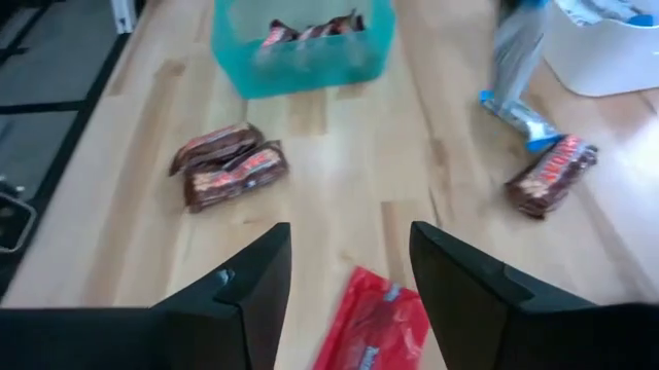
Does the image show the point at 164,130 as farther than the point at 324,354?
Yes

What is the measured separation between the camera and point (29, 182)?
1.071 ft

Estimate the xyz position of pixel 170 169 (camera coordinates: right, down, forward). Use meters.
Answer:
(-0.148, -0.013, 0.313)

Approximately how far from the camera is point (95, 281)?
277mm

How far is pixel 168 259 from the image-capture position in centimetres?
28.1

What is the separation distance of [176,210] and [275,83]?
164mm

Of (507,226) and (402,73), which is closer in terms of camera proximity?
(507,226)

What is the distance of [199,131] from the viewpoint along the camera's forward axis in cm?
35.7

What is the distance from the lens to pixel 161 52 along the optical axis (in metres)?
0.441

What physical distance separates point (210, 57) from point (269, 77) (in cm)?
12.6

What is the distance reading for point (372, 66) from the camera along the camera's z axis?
359 millimetres

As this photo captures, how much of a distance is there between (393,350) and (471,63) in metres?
0.312

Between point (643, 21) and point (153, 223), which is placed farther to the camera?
point (643, 21)

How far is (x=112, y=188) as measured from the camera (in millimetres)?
327

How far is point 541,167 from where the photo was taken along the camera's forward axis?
0.268 m

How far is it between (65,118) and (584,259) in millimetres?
533

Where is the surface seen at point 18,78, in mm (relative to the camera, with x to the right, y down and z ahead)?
(-1842, -620, 1974)

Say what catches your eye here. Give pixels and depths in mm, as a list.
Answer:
- red packet (376, 329): 231 mm
